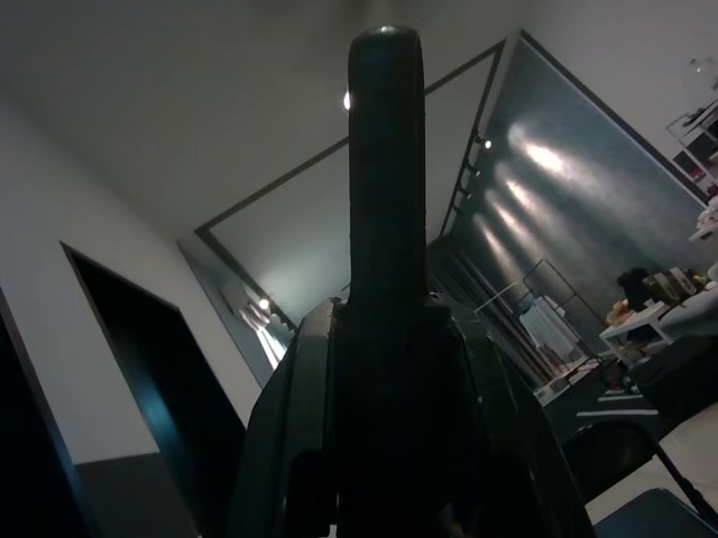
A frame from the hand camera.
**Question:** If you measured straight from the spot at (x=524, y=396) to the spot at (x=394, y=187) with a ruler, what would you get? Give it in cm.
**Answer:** 4.4 cm.

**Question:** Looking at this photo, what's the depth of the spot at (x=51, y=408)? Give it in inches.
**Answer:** 37.9 in.

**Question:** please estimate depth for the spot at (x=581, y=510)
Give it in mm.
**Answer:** 68 mm.

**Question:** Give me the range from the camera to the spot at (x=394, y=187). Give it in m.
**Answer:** 0.086 m.

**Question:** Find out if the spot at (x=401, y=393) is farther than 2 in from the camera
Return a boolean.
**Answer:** True

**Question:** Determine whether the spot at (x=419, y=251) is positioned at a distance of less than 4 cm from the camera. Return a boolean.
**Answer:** False

